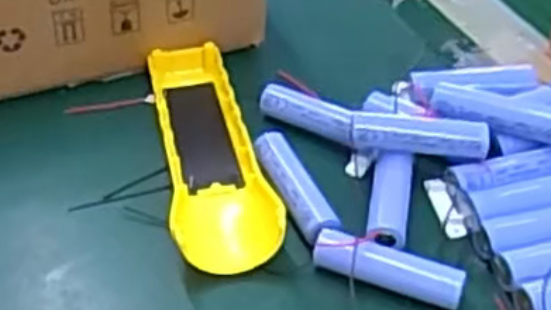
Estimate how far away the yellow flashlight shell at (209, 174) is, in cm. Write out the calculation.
Endpoints: (206, 42), (239, 275)
Actual span ≈ 12.3 cm
Span in pixels = √((239 - 206)² + (275 - 42)²) = 235 px
Focal length ≈ 870 px
Depth = focal length × actual span / span in pixels = 870 × 12.3 / 235 = 45.5 cm
